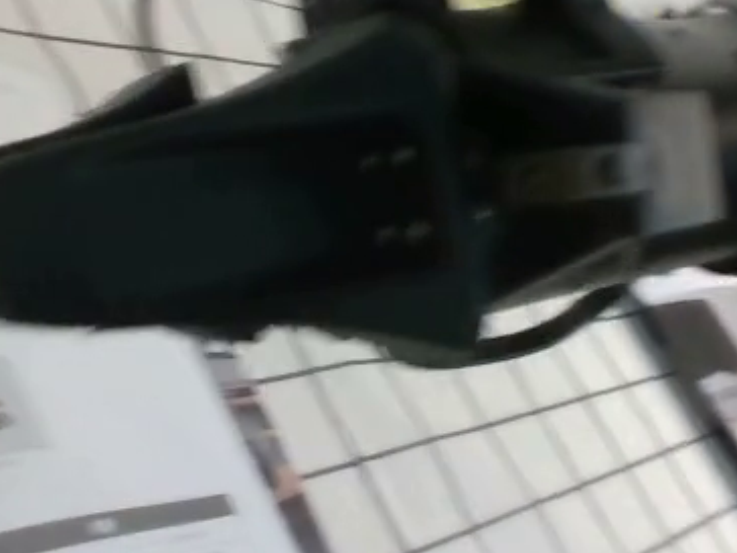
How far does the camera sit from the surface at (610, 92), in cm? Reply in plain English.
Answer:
The range from the camera to the surface at (610, 92) is 20.9 centimeters.
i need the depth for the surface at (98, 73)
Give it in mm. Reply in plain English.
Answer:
The camera sees the surface at (98, 73) at a depth of 545 millimeters.
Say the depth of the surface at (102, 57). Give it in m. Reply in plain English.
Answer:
The estimated depth of the surface at (102, 57) from the camera is 0.555 meters.
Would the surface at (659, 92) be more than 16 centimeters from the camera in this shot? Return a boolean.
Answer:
True
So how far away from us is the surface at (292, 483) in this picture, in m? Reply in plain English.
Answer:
The surface at (292, 483) is at a depth of 0.459 meters.
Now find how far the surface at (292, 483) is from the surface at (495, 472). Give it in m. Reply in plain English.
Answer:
A straight line from the surface at (495, 472) to the surface at (292, 483) would be 0.138 meters long.
